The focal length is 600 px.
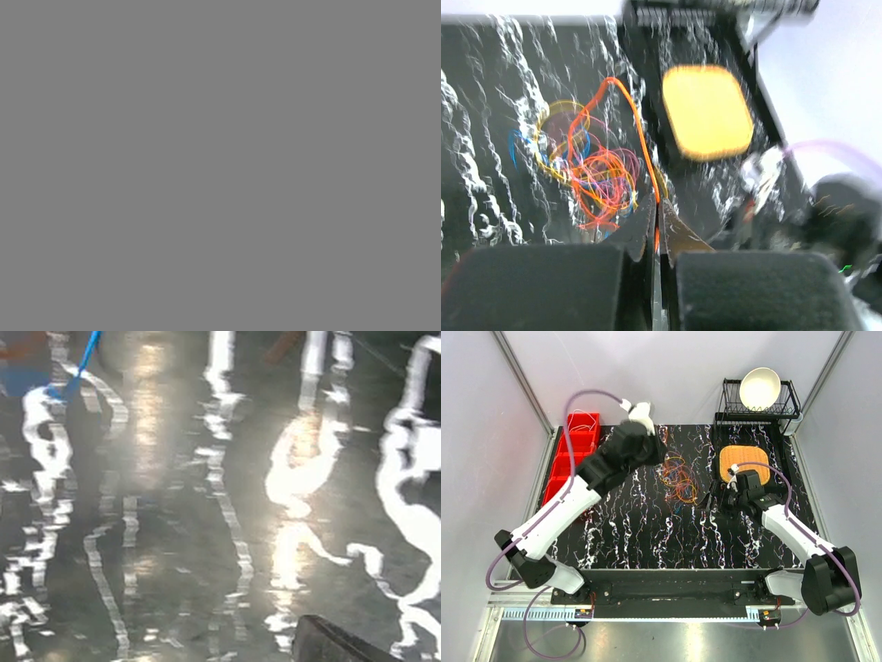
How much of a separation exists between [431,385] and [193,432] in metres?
0.09

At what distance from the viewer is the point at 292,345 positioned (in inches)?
8.42

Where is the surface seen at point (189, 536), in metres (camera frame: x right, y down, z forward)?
(-0.014, 0.017, 0.257)

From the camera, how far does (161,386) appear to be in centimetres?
24.4

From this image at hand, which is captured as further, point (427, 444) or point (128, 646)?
point (128, 646)

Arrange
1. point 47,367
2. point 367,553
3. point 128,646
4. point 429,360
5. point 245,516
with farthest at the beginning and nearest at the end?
point 128,646
point 47,367
point 245,516
point 367,553
point 429,360

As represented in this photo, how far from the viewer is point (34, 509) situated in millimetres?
302

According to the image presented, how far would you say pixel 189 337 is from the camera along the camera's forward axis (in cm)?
23.3

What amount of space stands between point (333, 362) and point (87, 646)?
193mm

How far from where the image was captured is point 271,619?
24.7 centimetres

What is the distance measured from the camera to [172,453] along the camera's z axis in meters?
0.25

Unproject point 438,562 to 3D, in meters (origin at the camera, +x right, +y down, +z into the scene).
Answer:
(0.071, 0.022, 0.208)

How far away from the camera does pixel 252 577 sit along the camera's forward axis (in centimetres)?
24.6

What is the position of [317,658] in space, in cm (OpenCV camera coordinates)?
(2.1, 3.6, 13.4)

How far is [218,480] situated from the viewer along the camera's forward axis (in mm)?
243

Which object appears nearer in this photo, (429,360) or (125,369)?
(429,360)

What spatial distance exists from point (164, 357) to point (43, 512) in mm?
111

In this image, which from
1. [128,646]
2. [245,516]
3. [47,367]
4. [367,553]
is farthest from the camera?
[128,646]

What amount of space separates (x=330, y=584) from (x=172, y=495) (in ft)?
0.24

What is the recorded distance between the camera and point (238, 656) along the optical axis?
0.26 metres

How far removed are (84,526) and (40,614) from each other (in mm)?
73

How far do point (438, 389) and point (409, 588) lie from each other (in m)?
0.07

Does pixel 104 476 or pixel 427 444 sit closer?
pixel 427 444
